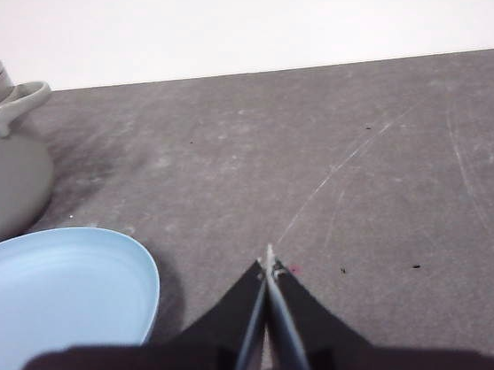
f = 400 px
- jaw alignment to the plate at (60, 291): left 15.5 centimeters, down 10.7 centimeters
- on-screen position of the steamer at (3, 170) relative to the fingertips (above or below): above
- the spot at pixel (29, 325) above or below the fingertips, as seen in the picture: below
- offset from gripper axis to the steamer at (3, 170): left 22.1 centimeters, down 3.2 centimeters
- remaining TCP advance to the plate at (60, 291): 13.9 centimeters
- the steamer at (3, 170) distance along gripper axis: 20.5 centimeters
